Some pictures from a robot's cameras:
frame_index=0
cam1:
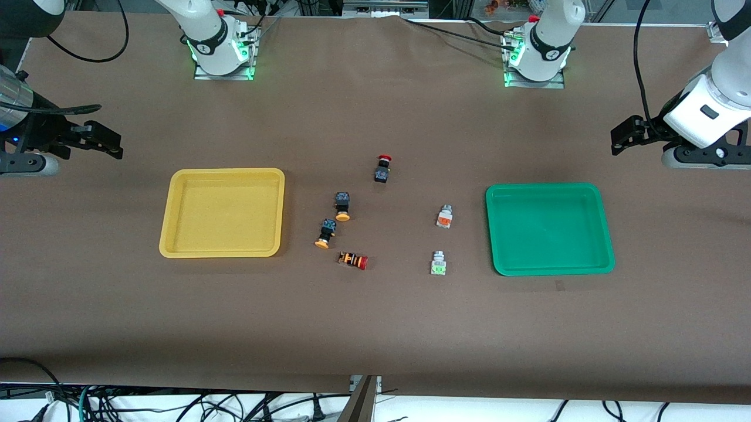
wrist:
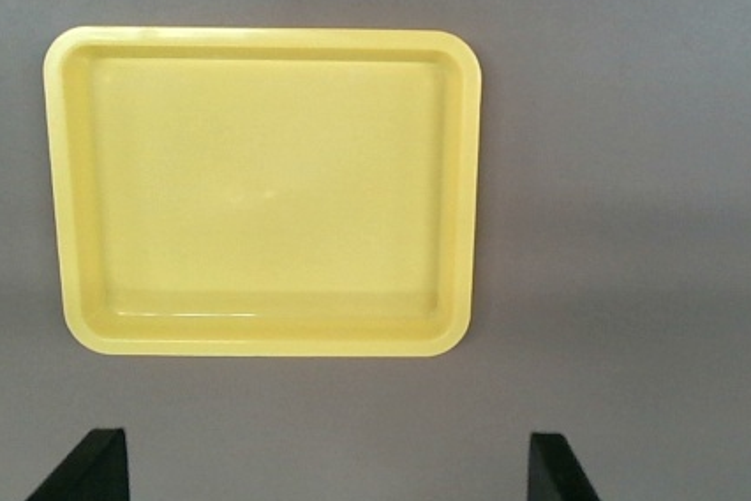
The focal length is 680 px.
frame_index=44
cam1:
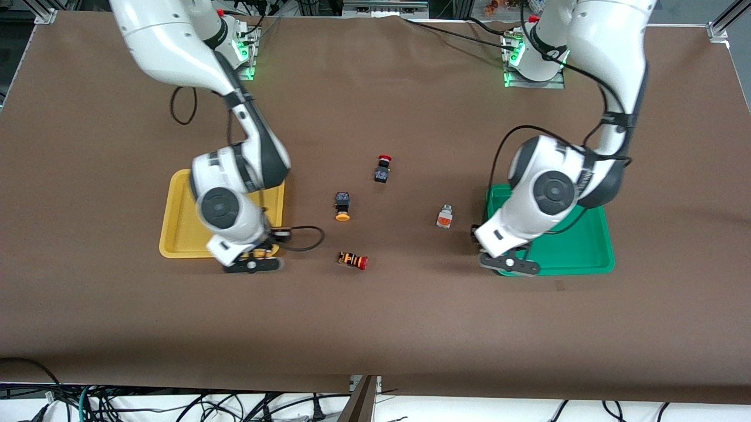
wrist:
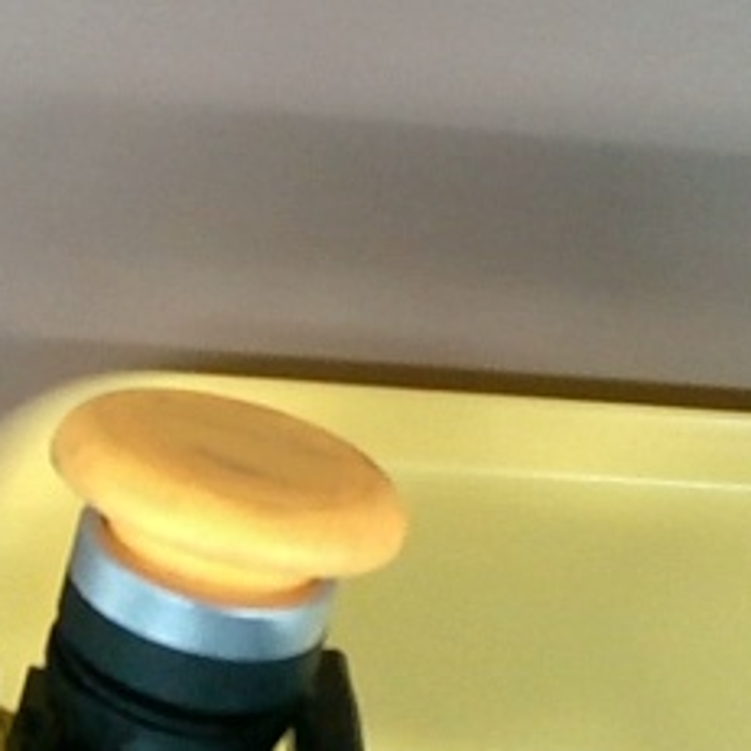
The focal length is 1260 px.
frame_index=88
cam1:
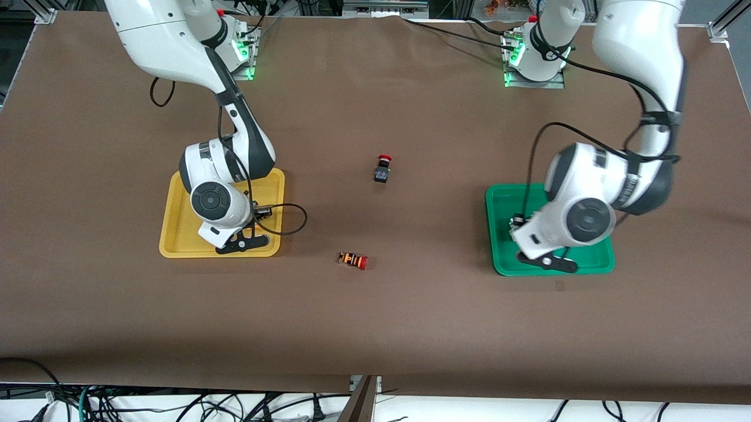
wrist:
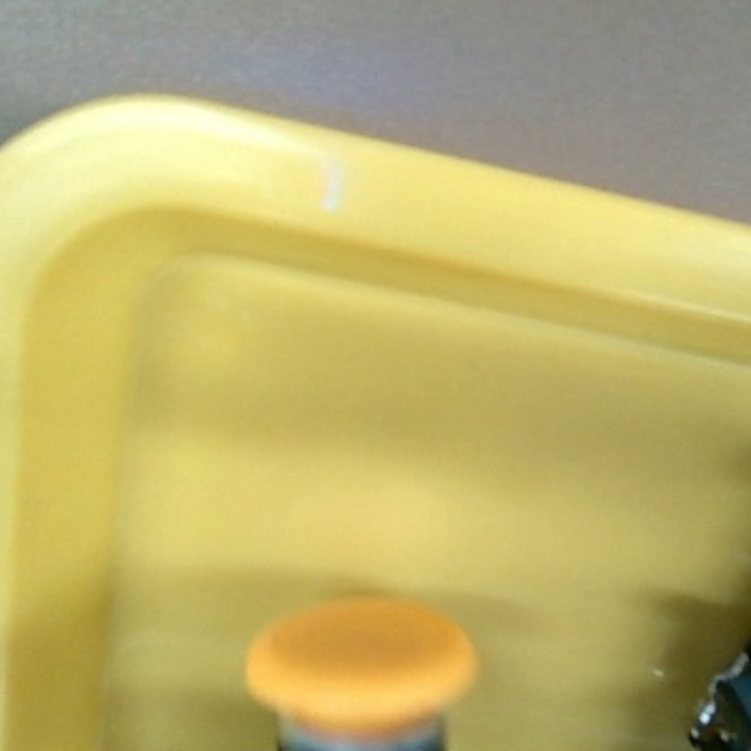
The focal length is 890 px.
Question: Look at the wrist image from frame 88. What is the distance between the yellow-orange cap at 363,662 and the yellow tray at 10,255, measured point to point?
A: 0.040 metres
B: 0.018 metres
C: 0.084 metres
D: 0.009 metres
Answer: C

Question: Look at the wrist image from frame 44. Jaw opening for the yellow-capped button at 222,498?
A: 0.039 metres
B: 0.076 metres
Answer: A

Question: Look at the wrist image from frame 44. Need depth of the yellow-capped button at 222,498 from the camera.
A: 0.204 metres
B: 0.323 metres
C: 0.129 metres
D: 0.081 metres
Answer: C

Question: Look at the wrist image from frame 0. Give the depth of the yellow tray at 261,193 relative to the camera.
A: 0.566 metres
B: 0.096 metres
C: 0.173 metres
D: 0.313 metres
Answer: A

